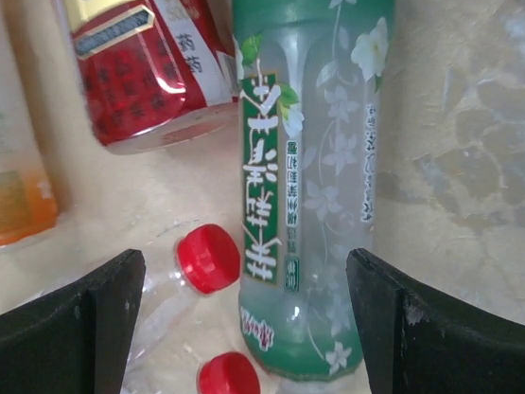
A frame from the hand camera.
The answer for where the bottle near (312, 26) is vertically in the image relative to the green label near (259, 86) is up.
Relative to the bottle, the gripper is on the left.
